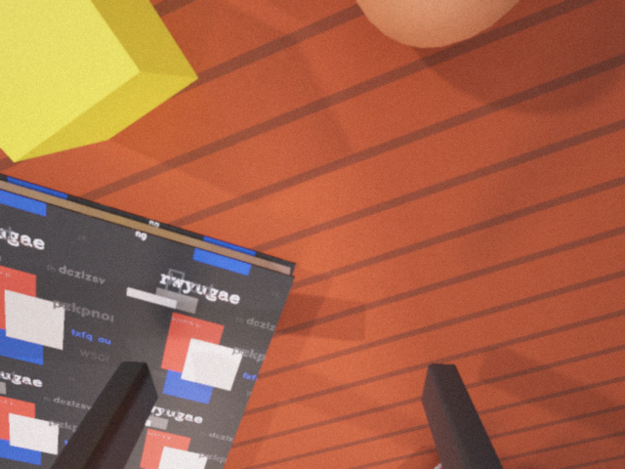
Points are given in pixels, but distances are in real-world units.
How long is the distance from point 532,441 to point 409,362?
0.081m

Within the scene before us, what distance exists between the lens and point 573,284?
12.0 centimetres

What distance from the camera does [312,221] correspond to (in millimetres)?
110

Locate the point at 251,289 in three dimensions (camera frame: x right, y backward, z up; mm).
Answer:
(-20, -109, -18)

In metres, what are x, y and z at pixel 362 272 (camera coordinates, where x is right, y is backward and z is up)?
(0.018, -0.118, -0.014)

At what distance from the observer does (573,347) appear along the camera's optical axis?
13.2 centimetres

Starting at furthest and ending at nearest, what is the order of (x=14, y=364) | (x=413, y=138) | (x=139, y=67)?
(x=14, y=364) → (x=413, y=138) → (x=139, y=67)

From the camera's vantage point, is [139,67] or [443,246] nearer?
[139,67]

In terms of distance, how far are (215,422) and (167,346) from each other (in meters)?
0.042

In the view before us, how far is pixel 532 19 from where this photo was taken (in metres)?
0.087

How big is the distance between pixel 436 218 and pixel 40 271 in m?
0.131

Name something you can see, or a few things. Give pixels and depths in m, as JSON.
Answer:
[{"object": "book", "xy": [126, 308], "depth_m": 0.112}, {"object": "cube", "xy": [81, 71], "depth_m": 0.061}]

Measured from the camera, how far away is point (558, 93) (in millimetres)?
94

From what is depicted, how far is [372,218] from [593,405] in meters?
0.136

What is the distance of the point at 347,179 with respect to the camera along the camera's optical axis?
10.4 cm

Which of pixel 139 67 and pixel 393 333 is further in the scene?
pixel 393 333

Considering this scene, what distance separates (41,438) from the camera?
0.456 ft

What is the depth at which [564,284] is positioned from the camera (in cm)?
12.0
